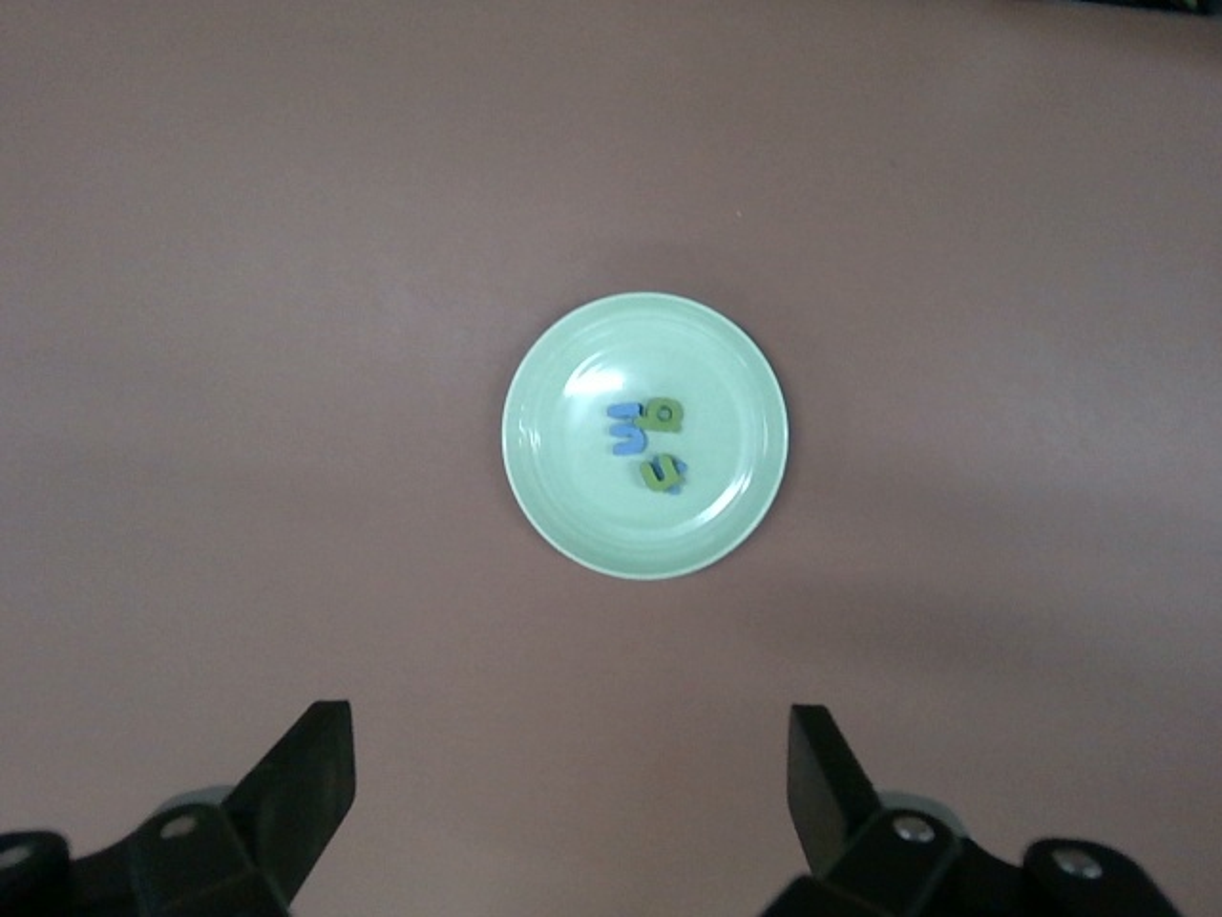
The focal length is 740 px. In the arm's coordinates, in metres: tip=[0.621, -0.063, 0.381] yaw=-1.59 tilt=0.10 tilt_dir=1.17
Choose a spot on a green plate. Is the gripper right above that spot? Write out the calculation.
Green plate: at (655, 497)
Where the gripper would land: (651, 524)
Error right in the picture: about 0.004 m
Error up in the picture: about 0.019 m
Picture right, in the arm's axes = (cos(yaw), sin(yaw)) = (cos(-1.59), sin(-1.59)) = (-0.019, -1.000)
Picture up, in the arm's axes = (-sin(yaw), cos(yaw)) = (1.000, -0.019)
Move = error right * picture right + error up * picture up = 0.004 * (-0.019, -1.000) + 0.019 * (1.000, -0.019) = (0.019, -0.004) m
Goal = tip + move = (0.621, -0.063) + (0.019, -0.004) = (0.640, -0.067) m
Distance to move = sqrt(0.019^2 + (-0.004)^2) = 0.019 m
Lined up (within 0.02 m)? 0.019 < 0.02, so yes
